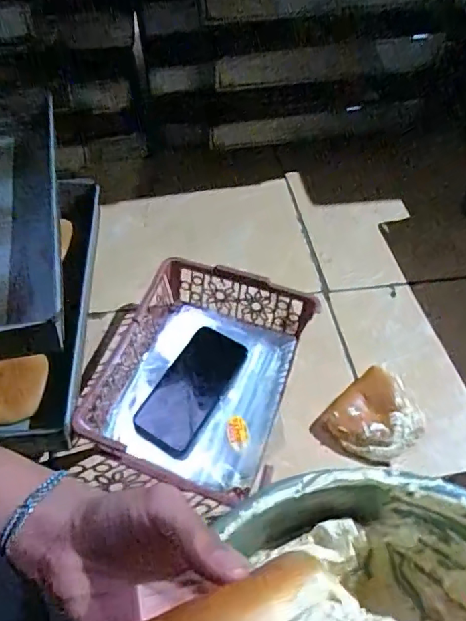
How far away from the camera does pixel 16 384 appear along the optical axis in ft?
1.99

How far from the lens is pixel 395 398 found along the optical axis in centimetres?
66.4

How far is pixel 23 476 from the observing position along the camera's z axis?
330mm

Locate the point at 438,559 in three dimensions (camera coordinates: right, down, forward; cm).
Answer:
(18.8, 22.9, 50.4)

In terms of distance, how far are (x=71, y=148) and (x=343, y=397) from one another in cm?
65.2

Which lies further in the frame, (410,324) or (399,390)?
(410,324)

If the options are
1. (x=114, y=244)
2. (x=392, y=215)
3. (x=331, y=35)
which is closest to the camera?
(x=114, y=244)

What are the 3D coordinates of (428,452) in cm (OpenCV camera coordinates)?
(23.6, 17.1, 65.3)

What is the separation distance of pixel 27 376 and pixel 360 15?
0.74 m

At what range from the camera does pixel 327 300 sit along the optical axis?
2.604 feet

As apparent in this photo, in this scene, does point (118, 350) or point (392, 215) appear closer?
point (118, 350)

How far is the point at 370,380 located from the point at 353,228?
1.063ft

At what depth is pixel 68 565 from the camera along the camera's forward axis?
0.933ft

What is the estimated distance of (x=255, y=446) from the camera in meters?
0.64

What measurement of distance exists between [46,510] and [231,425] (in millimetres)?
364

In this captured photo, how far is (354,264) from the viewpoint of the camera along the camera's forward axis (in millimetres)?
873

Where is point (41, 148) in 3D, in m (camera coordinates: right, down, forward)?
(-0.279, -0.237, 0.716)

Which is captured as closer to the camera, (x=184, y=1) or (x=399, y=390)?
(x=399, y=390)

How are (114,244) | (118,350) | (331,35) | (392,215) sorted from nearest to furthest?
(118,350)
(114,244)
(331,35)
(392,215)

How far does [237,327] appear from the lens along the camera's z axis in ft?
2.43

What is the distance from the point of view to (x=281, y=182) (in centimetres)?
96.7

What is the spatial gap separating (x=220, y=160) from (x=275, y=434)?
598mm

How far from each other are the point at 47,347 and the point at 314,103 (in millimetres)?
694
